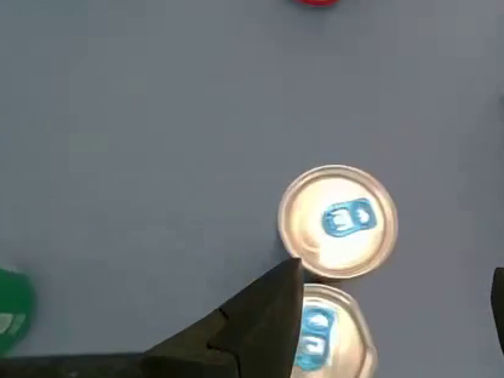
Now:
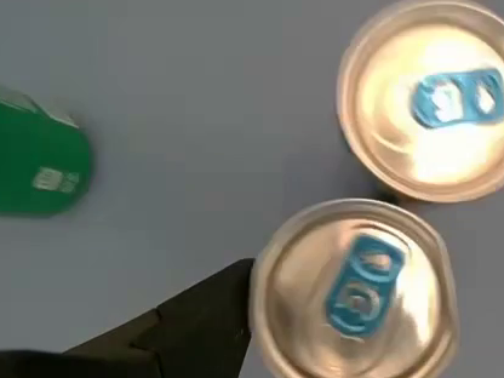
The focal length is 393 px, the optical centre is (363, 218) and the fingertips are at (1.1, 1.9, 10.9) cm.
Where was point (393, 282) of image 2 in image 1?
[329, 331]
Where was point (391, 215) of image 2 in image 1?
[321, 291]
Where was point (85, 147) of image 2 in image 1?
[28, 289]
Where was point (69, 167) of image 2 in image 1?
[19, 308]
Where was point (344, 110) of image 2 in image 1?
[282, 231]
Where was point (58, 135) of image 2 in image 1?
[8, 278]
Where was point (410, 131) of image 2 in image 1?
[322, 238]
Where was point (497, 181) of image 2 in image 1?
[376, 261]
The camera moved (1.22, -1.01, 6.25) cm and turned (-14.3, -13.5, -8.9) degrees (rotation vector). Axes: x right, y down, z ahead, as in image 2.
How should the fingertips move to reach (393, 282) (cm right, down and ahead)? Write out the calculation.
Same point in image 1: (329, 331)
Lens distortion: small
Corrected for the turn = (329, 331) rotated by (14.3, 13.5, 8.9) degrees = (413, 231)
Disparity in y = 231 − 282 = -51 px
Pixels from centre = 231 − 218 = 13 px
Depth = (focal length × move down − pixels from centre × move ahead) / disparity = (393 × (-1.01) − 13 × 6.25) / (-51) = (-396.93 − 81.25) / (-51) = -478.18 / (-51) = 9.4 cm
Right of the camera = (x − centre x) × depth / focal length = (393 − 363) × 9.4 / 393 = 0.7 cm
Down from the camera = (y − centre y) × depth / focal length = (282 − 218) × 9.4 / 393 = 1.5 cm
From the fingertips = (right, down, depth) − fingertips = (0.7, 1.5, 9.4) − (1.1, 1.9, 10.9) = (-0.4, -0.4, -1.5) cm
If I closed now, would that point be between the fingertips? yes
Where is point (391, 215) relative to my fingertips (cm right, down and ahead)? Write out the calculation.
Same point in image 1: (321, 291)
Lens distortion: small
Corrected for the turn = (321, 291) rotated by (14.3, 13.5, 8.9) degrees = (411, 192)
Disparity in y = 192 − 215 = -23 px
Pixels from centre = 192 − 218 = -26 px
Depth = (focal length × move down − pixels from centre × move ahead) / disparity = (393 × (-1.01) − (-26) × 6.25) / (-23) = (-396.93 − (-162.5)) / (-23) = -234.43 / (-23) = 10.2 cm
Right of the camera = (x − centre x) × depth / focal length = (391 − 363) × 10.2 / 393 = 0.7 cm
Down from the camera = (y − centre y) × depth / focal length = (215 − 218) × 10.2 / 393 = -0.1 cm
From the fingertips = (right, down, depth) − fingertips = (0.7, -0.1, 10.2) − (1.1, 1.9, 10.9) = (-0.4, -2.0, -0.7) cm
If I closed now, would that point be between the fingertips? no
